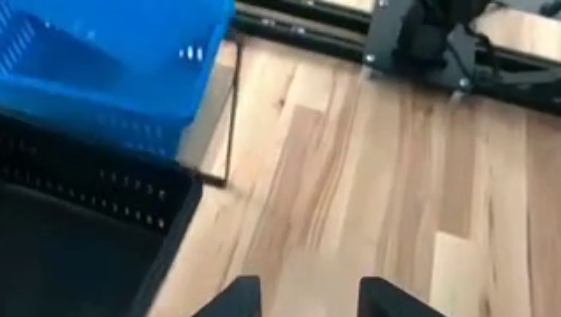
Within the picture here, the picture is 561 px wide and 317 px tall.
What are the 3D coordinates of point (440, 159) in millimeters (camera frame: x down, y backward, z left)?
(2, -598, -166)

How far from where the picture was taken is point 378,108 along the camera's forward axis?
24.91 inches

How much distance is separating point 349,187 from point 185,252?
0.173m

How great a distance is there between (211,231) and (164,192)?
0.217 metres

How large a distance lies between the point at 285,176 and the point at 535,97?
30.8 centimetres

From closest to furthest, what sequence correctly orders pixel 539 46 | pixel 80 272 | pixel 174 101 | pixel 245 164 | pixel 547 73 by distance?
1. pixel 80 272
2. pixel 174 101
3. pixel 245 164
4. pixel 547 73
5. pixel 539 46

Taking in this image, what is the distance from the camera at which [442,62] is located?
65.4 centimetres

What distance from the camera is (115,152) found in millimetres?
288

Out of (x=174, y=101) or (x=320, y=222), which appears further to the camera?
(x=320, y=222)

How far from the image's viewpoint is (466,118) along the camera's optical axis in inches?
25.23

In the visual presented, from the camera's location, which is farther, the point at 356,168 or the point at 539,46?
the point at 539,46

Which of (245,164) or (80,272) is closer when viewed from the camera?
(80,272)

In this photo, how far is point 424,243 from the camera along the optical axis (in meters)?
0.530

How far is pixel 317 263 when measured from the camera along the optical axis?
50.1cm

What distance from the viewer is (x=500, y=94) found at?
660 millimetres

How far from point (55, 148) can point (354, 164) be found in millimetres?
340

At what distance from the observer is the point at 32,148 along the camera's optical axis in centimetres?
30.4

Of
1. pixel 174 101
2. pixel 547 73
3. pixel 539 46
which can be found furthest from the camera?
pixel 539 46

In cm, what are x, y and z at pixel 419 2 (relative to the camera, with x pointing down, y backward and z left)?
(-16.3, -61.9, -14.6)

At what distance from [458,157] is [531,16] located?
0.962 feet

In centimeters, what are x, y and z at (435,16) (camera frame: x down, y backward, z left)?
(-14.7, -61.3, -16.2)

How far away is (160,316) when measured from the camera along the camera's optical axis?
1.484 feet

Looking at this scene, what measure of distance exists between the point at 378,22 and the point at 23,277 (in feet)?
1.696
